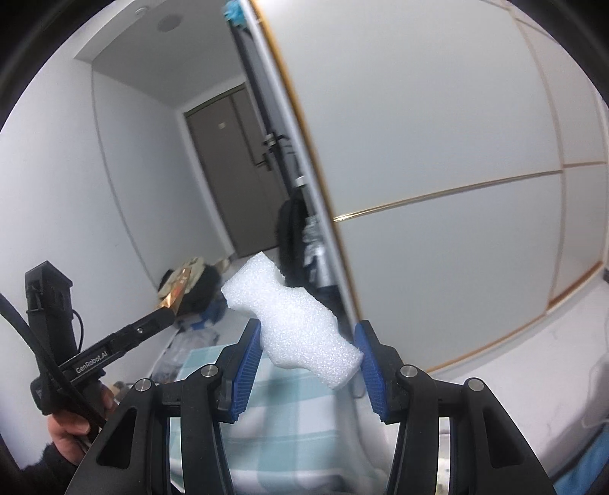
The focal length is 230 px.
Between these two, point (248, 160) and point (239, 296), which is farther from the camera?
point (248, 160)

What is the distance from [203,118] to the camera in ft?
6.88

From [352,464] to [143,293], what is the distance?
4.951 ft

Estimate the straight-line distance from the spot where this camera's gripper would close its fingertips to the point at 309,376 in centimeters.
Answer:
35.7

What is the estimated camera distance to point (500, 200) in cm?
40.7

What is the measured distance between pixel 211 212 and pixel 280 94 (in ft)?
8.01

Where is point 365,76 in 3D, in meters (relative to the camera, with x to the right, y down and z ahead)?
(0.100, -0.340, 0.317)

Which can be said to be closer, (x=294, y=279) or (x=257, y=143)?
(x=294, y=279)

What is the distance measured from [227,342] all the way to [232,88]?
2.53 meters

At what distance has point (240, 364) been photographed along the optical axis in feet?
0.27

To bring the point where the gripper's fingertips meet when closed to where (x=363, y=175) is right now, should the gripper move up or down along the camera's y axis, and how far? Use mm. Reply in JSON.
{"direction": "up", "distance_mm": 199}

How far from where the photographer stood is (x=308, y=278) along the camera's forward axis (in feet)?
2.05

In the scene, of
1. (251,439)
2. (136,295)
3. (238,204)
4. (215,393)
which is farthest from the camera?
(238,204)

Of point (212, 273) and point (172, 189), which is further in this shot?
point (172, 189)

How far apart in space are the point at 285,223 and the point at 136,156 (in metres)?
1.65

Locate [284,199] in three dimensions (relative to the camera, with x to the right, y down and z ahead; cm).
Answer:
(-28.3, -70.9, 250.2)

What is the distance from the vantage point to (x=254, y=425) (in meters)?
0.35

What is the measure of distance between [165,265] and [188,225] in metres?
0.60

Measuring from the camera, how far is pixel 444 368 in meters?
0.63

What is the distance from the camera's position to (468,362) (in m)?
0.64

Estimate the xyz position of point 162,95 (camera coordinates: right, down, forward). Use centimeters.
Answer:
(-159.5, -181.9, 165.9)

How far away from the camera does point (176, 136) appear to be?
1986mm

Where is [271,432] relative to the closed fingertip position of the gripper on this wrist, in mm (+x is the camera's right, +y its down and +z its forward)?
(-70, 258, 205)

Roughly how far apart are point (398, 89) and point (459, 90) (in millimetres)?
150

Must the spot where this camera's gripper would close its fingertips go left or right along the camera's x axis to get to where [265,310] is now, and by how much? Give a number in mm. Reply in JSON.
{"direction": "left", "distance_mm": 23}

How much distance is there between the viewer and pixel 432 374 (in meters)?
0.64

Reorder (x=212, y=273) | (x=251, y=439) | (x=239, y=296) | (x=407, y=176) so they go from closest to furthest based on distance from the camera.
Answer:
1. (x=239, y=296)
2. (x=251, y=439)
3. (x=407, y=176)
4. (x=212, y=273)
